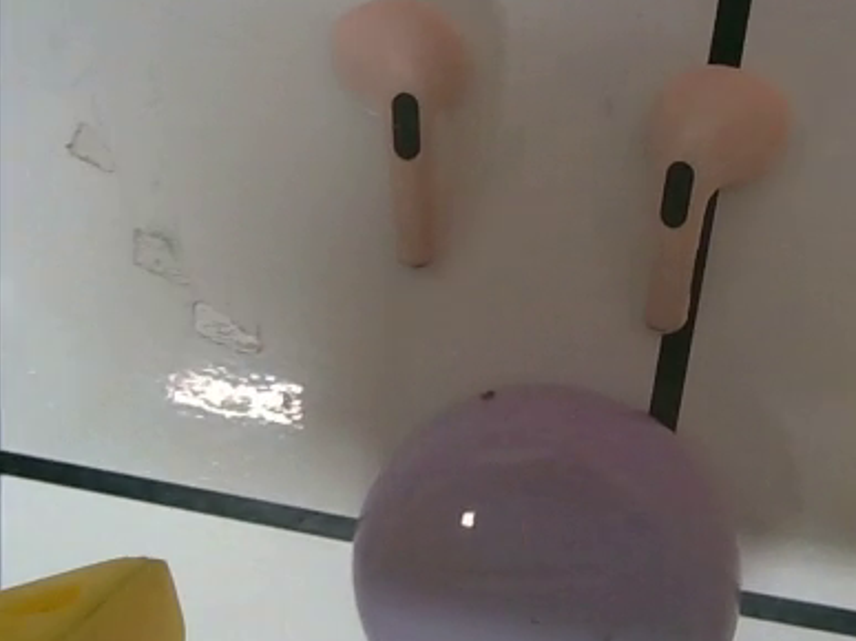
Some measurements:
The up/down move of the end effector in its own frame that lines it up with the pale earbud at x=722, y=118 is 43 millimeters up.
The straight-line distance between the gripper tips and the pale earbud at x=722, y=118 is 58 millimeters.
